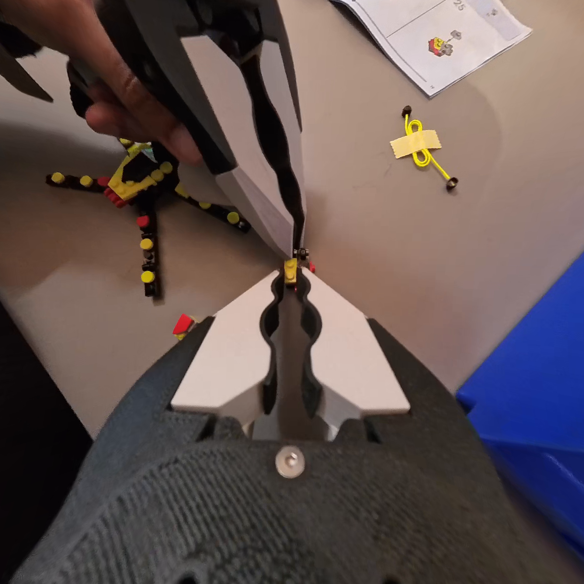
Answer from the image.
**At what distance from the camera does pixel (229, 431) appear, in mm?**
58 millimeters from the camera.

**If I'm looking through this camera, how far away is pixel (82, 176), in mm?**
It's 192 millimeters away.

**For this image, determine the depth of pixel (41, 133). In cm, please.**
It's roughly 20.2 centimeters from the lens.

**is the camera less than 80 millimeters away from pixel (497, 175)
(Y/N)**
N

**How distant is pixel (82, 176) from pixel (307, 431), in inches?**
About 9.8 inches.

